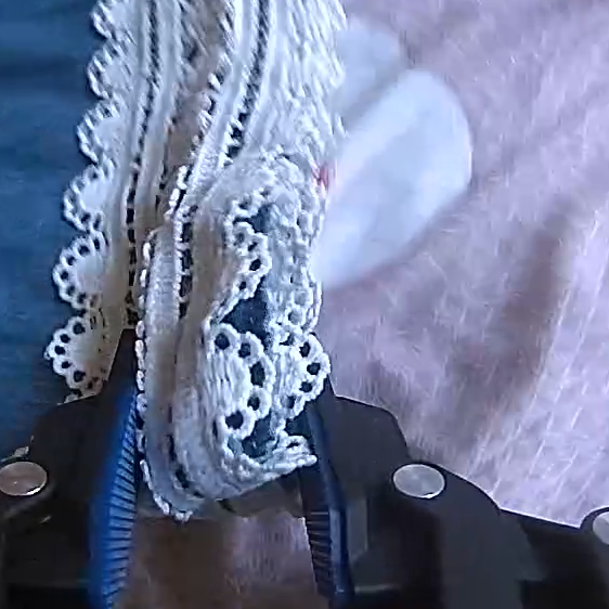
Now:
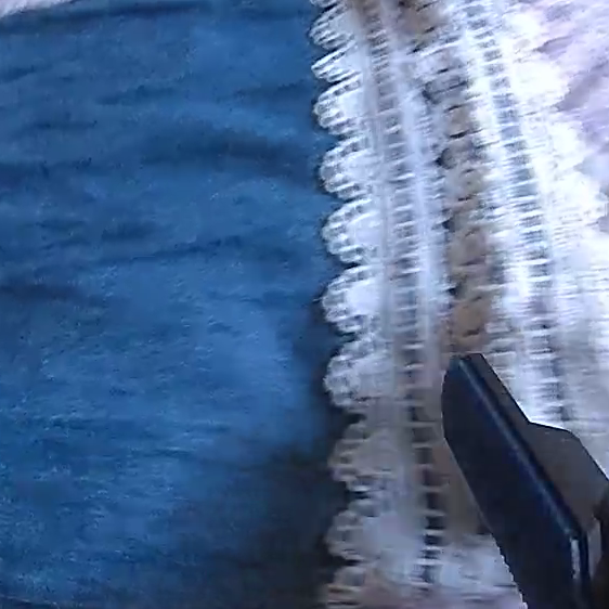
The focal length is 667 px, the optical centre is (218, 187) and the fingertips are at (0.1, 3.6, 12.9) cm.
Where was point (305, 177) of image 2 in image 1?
[78, 84]
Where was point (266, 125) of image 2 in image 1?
[51, 39]
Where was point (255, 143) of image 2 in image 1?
[36, 58]
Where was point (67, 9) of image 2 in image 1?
out of view
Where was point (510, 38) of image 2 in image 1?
out of view
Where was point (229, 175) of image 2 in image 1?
[20, 90]
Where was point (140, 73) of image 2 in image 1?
out of view
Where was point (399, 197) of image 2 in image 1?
[148, 94]
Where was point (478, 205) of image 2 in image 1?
[206, 93]
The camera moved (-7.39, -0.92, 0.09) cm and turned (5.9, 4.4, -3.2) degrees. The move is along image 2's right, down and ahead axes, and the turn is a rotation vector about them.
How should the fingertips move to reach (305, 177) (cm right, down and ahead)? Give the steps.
Same point in image 1: (78, 84)
Lens distortion: small
With the camera's turn undone = (78, 84) rotated by (-5.9, -4.4, 3.2) degrees = (30, 143)
Parallax in x = 30 - 305 = -275 px
Pixels from centre = 30 - 218 = -188 px
Depth = (focal length * move right - pixels from centre * move ahead) / parallax = (667 * (-7.39) - (-188) * 0.09) / (-275) = (-4929.13 - (-16.92)) / (-275) = -4912.21 / (-275) = 17.9 cm
Right of the camera = (x - centre x) * depth / focal length = (305 - 218) * 17.9 / 667 = 2.3 cm
Down from the camera = (y - centre y) * depth / focal length = (177 - 187) * 17.9 / 667 = -0.3 cm
From the fingertips = (right, down, depth) - fingertips = (2.3, -0.3, 17.9) - (0.1, 3.6, 12.9) = (2.2, -3.9, 5.0) cm
Would the fingertips close on that exact spot? no
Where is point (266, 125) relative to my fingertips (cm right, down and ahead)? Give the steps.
Same point in image 1: (51, 39)
Lens distortion: small
With the camera's turn undone = (51, 39) rotated by (-5.9, -4.4, 3.2) degrees = (6, 97)
Parallax in x = 6 - 266 = -260 px
Pixels from centre = 6 - 218 = -212 px
Depth = (focal length * move right - pixels from centre * move ahead) / parallax = (667 * (-7.39) - (-212) * 0.09) / (-260) = (-4929.13 - (-19.08)) / (-260) = -4910.05 / (-260) = 18.9 cm
Right of the camera = (x - centre x) * depth / focal length = (266 - 218) * 18.9 / 667 = 1.4 cm
Down from the camera = (y - centre y) * depth / focal length = (125 - 187) * 18.9 / 667 = -1.8 cm
From the fingertips = (right, down, depth) - fingertips = (1.4, -1.8, 18.9) - (0.1, 3.6, 12.9) = (1.3, -5.4, 6.0) cm
Would the fingertips close on that exact spot? no
